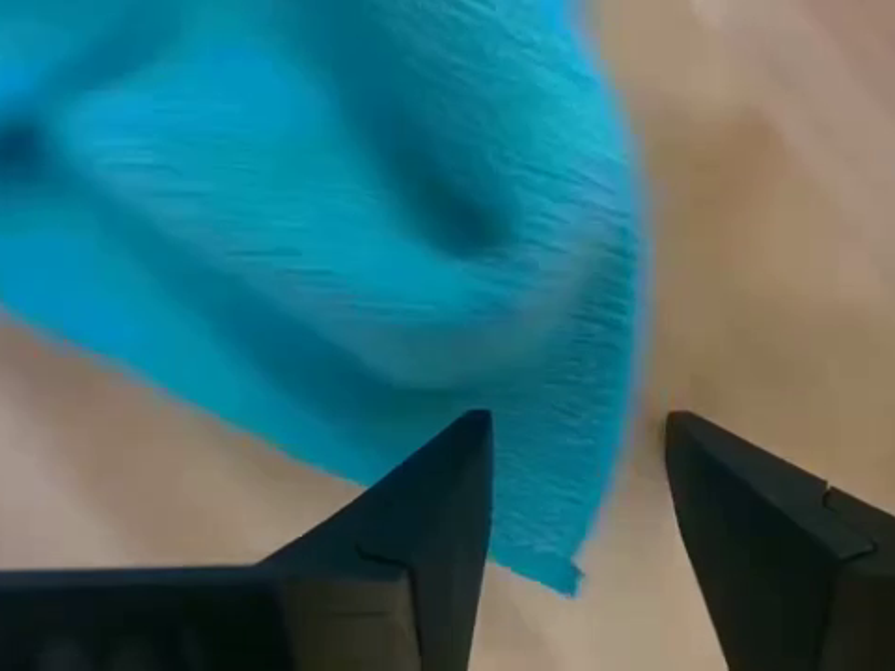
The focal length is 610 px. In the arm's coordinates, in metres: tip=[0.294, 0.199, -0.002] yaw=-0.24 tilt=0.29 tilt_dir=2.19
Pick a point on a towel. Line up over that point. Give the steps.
Towel: at (569, 504)
Where the gripper would land: (601, 431)
Error right in the image ~ -0.005 m
Error up in the image ~ -0.016 m
Image right, in the arm's axes = (cos(yaw), sin(yaw)) = (cos(-0.24), sin(-0.24)) = (0.971, -0.238)
Image up, in the arm's axes = (-sin(yaw), cos(yaw)) = (0.238, 0.971)
Move = error right * image right + error up * image up = -0.005 * (0.971, -0.238) + (-0.016) * (0.238, 0.971) = (-0.009, -0.014) m
Target = tip + move = (0.294, 0.199) + (-0.009, -0.014) = (0.285, 0.185) m
Length of the move = sqrt((-0.009)**2 + (-0.014)**2) = 0.017 m
Lined up to begin with (within 0.02 m)? 0.017 < 0.02, so yes
